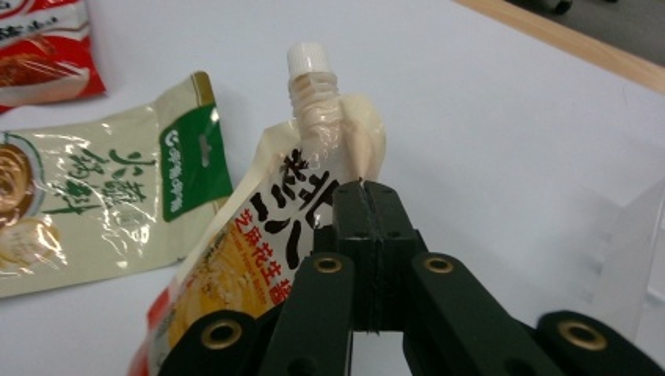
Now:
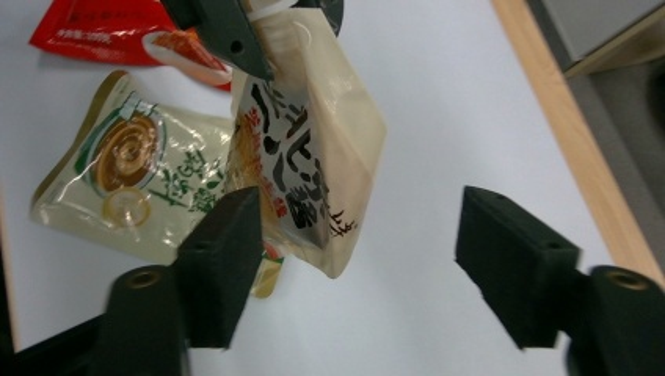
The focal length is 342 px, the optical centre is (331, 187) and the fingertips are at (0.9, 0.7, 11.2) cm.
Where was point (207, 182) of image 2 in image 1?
[112, 174]
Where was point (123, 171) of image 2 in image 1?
[3, 209]
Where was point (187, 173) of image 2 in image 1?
[82, 174]
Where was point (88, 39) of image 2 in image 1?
out of view
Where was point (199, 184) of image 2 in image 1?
[103, 179]
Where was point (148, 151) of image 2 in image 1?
[23, 175]
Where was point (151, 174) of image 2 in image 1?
[39, 196]
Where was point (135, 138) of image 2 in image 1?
[1, 171]
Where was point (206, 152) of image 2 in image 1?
[94, 148]
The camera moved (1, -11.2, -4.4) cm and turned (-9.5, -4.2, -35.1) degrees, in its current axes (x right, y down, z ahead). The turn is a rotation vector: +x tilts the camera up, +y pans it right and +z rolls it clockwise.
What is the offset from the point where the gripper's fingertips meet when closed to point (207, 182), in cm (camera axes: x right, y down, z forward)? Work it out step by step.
Match in image 1: (112, 174)
Lens distortion: small
Corrected for the turn = (112, 174) rotated by (9.5, 4.2, 35.1) degrees = (198, 3)
Shift in y = 3 - 182 = -179 px
Pixels from centre = 3 - 187 = -184 px
Depth = (focal length * move down - pixels from centre * move ahead) / shift = (342 * (-11.2) - (-184) * (-4.4)) / (-179) = (-3830.4 - 809.6) / (-179) = -4640 / (-179) = 25.9 cm
Right of the camera = (x - centre x) * depth / focal length = (207 - 331) * 25.9 / 342 = -9.4 cm
Down from the camera = (y - centre y) * depth / focal length = (182 - 187) * 25.9 / 342 = -0.4 cm
From the fingertips = (right, down, depth) - fingertips = (-9.4, -0.4, 25.9) - (0.9, 0.7, 11.2) = (-10.3, -1.1, 14.7) cm
Would closing now pinch that exact spot? no
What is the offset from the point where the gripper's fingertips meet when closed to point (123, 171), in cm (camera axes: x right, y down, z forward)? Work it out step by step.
Match in image 1: (3, 209)
Lens distortion: small
Corrected for the turn = (3, 209) rotated by (9.5, 4.2, 35.1) degrees = (94, -27)
Shift in y = -27 - 171 = -198 px
Pixels from centre = -27 - 187 = -214 px
Depth = (focal length * move down - pixels from centre * move ahead) / shift = (342 * (-11.2) - (-214) * (-4.4)) / (-198) = (-3830.4 - 941.6) / (-198) = -4772 / (-198) = 24.1 cm
Right of the camera = (x - centre x) * depth / focal length = (123 - 331) * 24.1 / 342 = -14.7 cm
Down from the camera = (y - centre y) * depth / focal length = (171 - 187) * 24.1 / 342 = -1.1 cm
From the fingertips = (right, down, depth) - fingertips = (-14.7, -1.1, 24.1) - (0.9, 0.7, 11.2) = (-15.6, -1.8, 12.9) cm
Would closing now pinch that exact spot? no
